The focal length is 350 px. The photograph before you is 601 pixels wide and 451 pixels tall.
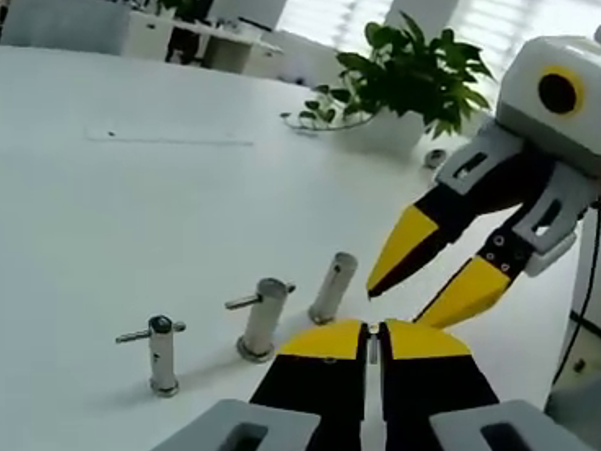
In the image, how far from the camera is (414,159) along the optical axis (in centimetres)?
89.5

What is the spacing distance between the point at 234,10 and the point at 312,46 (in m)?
2.208

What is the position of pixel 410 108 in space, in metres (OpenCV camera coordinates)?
(0.260, -0.278, 0.762)

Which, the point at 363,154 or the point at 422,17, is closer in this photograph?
the point at 363,154

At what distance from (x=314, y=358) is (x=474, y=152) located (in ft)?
0.481

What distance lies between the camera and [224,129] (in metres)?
0.615

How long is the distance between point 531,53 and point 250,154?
1.541 feet

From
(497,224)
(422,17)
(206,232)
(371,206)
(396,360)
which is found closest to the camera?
(396,360)

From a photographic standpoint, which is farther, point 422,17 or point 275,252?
point 422,17

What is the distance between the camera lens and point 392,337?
0.097 metres

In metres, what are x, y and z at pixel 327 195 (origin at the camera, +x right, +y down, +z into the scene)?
(0.040, -0.045, 0.514)

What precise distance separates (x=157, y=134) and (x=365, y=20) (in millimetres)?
3083

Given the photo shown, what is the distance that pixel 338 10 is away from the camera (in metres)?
3.068

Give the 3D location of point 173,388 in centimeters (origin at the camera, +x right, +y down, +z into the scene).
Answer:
(-8.2, 10.3, 19.0)

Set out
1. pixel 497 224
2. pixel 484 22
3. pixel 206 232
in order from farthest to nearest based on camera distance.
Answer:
1. pixel 484 22
2. pixel 497 224
3. pixel 206 232

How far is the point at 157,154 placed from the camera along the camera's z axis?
44.7 centimetres

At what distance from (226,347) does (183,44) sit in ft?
13.326

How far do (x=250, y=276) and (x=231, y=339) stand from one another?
76mm

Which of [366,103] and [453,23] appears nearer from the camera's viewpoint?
[366,103]

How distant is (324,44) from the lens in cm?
322.4

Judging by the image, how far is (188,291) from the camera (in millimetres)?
271

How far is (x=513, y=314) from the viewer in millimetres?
364

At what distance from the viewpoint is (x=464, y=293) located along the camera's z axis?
0.138 metres
